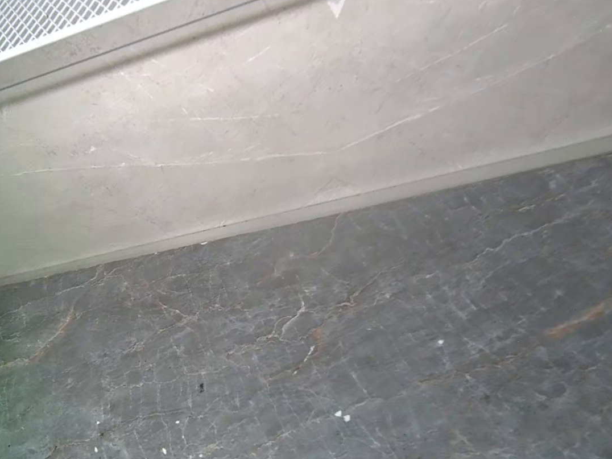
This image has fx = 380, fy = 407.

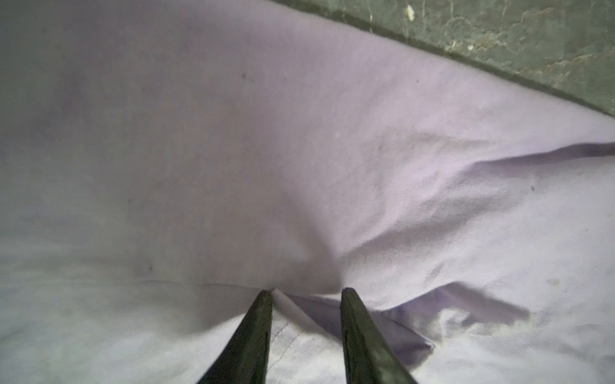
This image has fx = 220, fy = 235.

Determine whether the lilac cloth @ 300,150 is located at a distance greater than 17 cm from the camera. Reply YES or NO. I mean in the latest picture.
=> NO
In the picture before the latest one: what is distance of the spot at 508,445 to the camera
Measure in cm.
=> The distance from the camera to the spot at 508,445 is 33.4 cm.
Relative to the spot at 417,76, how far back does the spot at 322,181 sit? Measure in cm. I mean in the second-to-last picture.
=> The depth gap between the spot at 417,76 and the farther spot at 322,181 is 6.9 cm.
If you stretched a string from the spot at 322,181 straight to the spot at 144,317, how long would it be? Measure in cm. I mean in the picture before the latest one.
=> Between the spot at 322,181 and the spot at 144,317, the distance is 25.9 cm.
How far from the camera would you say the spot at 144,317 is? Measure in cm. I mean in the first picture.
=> The camera sees the spot at 144,317 at a depth of 40.1 cm.
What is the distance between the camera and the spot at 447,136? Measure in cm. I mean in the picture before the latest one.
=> The camera depth at the spot at 447,136 is 48.2 cm.
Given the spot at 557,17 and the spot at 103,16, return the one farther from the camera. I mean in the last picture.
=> Comparing the spot at 103,16 and the spot at 557,17, the more distant object is the spot at 557,17.
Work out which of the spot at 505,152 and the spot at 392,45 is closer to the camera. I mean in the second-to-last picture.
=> Depth-wise, of the spot at 505,152 and the spot at 392,45, the nearer is the spot at 392,45.
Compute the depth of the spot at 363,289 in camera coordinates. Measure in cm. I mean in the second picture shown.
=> Relative to the camera, the spot at 363,289 sits at a depth of 11.0 cm.
